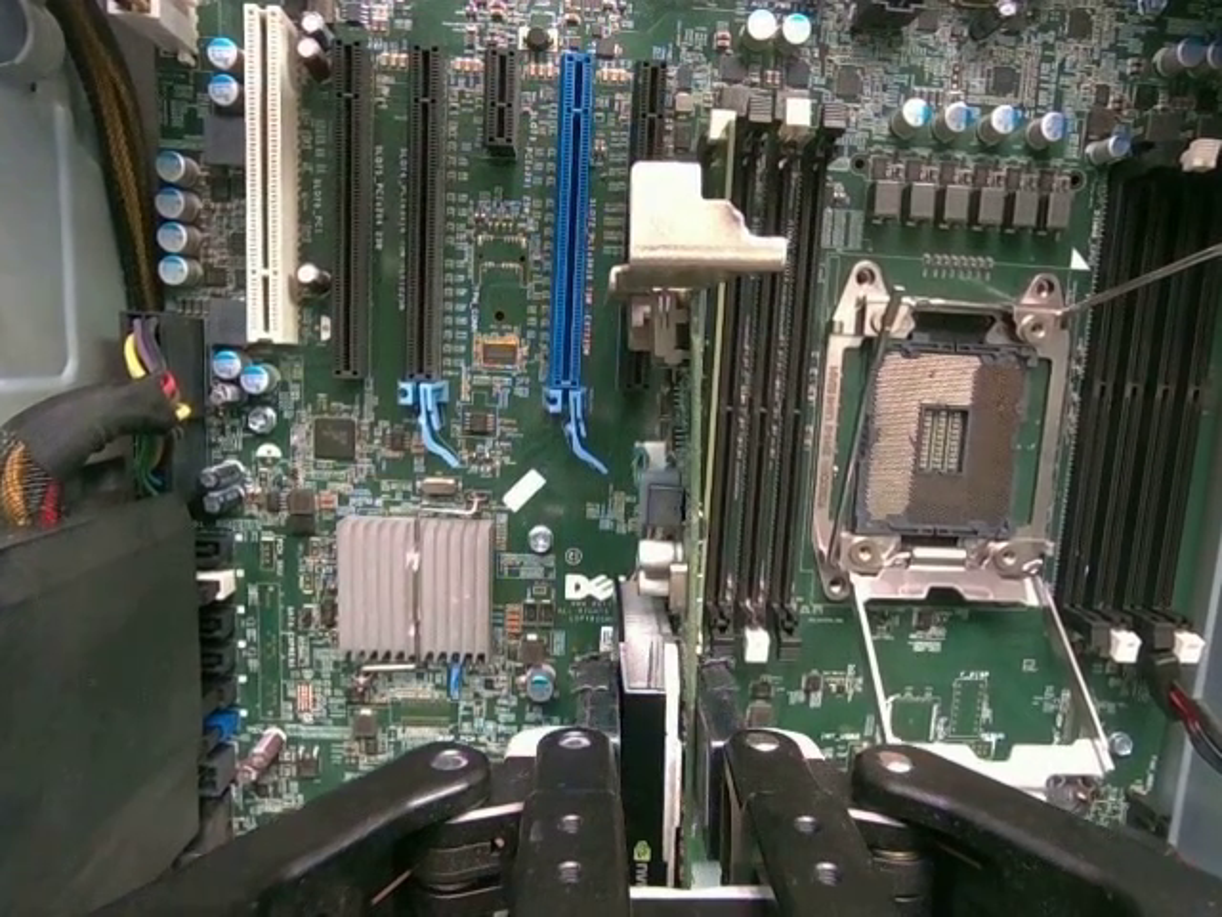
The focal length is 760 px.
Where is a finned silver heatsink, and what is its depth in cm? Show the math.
Pixel: (413, 577)
Endpoints: (338, 587), (489, 587)
Size in pixels = 489 - 338 = 151 px
True size ~ 4.4 cm
Depth = focal length * true size / size in pixels = 760 * 4.4 / 151 = 22.1 cm
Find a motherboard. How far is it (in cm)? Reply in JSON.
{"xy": [506, 339], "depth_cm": 22.0}
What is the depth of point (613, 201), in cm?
21.5
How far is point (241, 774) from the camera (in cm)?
22.2
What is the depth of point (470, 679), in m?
0.23
